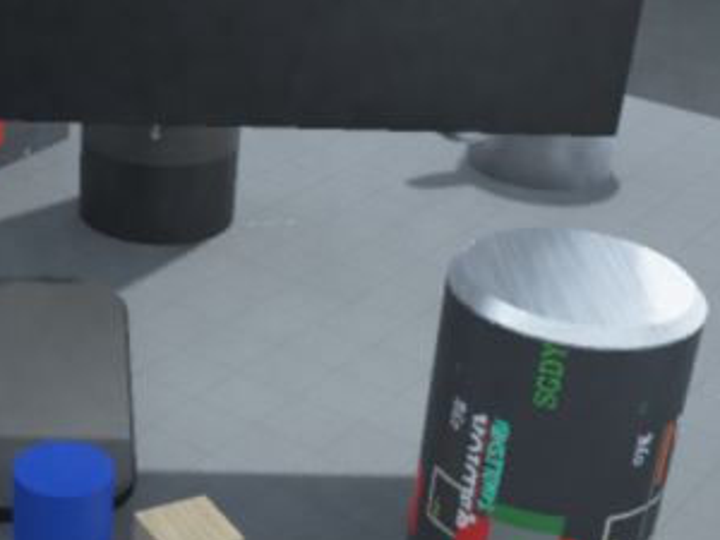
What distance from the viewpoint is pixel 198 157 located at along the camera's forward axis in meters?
0.699

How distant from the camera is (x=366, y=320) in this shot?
0.667m

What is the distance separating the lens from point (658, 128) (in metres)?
0.922

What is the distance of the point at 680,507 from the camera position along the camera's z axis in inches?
22.21

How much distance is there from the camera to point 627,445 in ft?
1.489

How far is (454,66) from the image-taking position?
1.783ft

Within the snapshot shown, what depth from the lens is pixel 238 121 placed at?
1.769 ft
